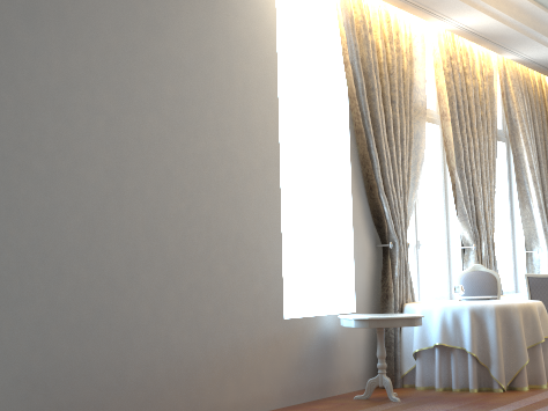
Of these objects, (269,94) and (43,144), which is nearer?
(43,144)

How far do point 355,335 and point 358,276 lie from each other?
596mm

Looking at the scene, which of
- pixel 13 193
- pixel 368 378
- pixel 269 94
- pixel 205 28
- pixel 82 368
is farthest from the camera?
pixel 368 378

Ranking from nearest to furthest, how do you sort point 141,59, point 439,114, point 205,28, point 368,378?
point 141,59, point 205,28, point 368,378, point 439,114

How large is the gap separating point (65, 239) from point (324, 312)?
4241mm

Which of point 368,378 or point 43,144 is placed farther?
point 368,378

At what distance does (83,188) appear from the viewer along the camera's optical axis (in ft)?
23.6

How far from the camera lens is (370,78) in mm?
10767

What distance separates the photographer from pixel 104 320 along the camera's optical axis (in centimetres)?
733

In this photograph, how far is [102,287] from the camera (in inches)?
288

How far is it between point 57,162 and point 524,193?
30.4 ft

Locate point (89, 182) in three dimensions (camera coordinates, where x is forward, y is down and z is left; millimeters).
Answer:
(7256, -165, 1308)

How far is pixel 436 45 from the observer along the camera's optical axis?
40.8 ft

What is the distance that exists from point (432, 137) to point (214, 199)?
5.37 m

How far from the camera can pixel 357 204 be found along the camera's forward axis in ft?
35.1

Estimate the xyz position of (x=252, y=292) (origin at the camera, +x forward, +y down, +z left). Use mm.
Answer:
(8936, 742, 186)

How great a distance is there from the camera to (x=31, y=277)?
22.1 ft

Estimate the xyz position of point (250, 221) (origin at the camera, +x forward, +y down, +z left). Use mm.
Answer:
(8966, 137, 208)

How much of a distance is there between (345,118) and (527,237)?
5.33 meters

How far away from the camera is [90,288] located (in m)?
7.22

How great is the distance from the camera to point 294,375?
9.44m

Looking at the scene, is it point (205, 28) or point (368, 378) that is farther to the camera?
point (368, 378)

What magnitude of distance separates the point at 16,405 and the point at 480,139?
816 centimetres
